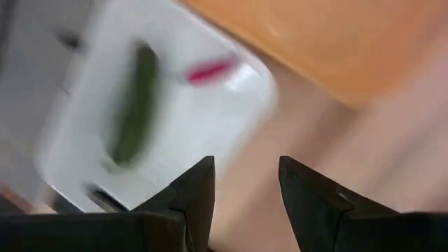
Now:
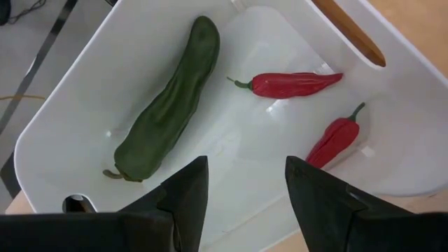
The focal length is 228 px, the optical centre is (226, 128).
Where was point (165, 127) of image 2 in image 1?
[138, 124]
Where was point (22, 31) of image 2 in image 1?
out of view
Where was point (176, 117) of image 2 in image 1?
[143, 116]
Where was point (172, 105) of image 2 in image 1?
[138, 109]
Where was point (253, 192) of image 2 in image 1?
[211, 150]
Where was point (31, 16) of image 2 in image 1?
out of view
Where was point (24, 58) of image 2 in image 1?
out of view
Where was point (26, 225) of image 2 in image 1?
on the gripper
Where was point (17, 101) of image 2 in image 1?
out of view
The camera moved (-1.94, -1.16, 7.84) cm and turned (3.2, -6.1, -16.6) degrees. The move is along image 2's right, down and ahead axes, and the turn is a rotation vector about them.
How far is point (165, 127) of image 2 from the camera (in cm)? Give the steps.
In image 1: (138, 124)
Lens distortion: small
Without the rotation = (138, 124) rotated by (-3.2, 6.1, 16.6) degrees = (168, 116)
Shift in y = 116 - 127 = -11 px
Pixels from centre = 116 - 128 = -12 px
Depth = (focal length * move down - pixels from centre * move ahead) / shift = (228 * (-1.16) - (-12) * 7.84) / (-11) = (-264.48 - (-94.08)) / (-11) = -170.4 / (-11) = 15.5 cm
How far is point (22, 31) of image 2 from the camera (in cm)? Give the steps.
In image 1: out of view, so can't triangulate
Estimated depth ≈ 154.4 cm
